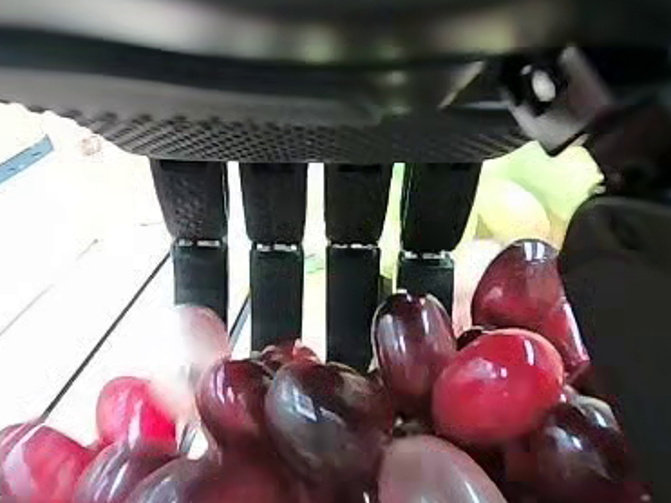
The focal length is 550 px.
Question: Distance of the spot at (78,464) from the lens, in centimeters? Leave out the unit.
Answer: 9.4

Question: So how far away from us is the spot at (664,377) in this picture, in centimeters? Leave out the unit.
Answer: 6.4

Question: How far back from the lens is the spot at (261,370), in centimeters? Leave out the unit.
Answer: 9.8

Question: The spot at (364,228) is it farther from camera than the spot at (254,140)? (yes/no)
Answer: Yes

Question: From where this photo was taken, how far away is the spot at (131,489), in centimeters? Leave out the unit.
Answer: 8.5

